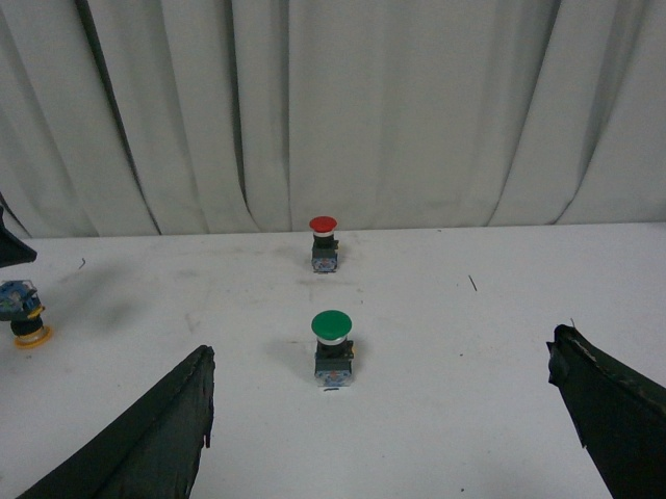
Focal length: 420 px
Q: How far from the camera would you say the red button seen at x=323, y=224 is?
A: around 572 mm
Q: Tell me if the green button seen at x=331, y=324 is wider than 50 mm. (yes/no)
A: no
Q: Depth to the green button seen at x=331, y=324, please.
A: around 383 mm
